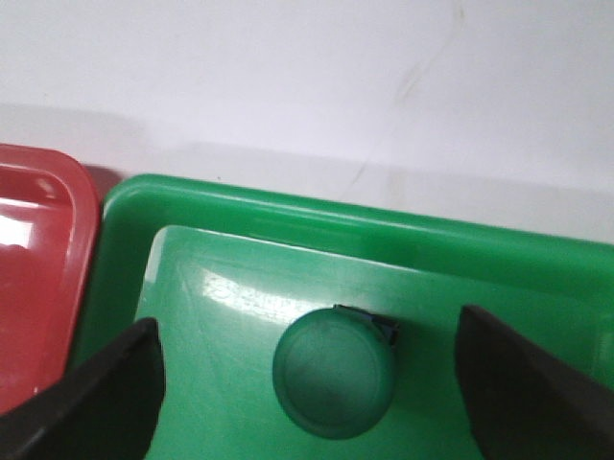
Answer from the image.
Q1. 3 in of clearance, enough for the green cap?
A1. yes

